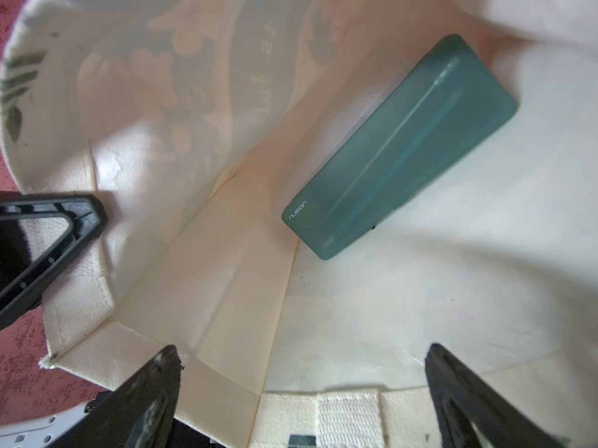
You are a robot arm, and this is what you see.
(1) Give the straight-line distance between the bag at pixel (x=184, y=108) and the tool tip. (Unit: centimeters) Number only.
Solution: 14.4
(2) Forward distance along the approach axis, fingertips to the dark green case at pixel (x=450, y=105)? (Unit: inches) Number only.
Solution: 5.2
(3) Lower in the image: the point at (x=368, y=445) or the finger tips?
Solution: the point at (x=368, y=445)
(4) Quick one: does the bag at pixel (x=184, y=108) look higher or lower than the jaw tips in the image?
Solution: higher
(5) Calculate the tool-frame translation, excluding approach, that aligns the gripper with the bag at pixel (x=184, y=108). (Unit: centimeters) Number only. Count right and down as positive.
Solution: -7.0, -7.7
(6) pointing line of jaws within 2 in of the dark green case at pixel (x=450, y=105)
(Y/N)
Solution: N
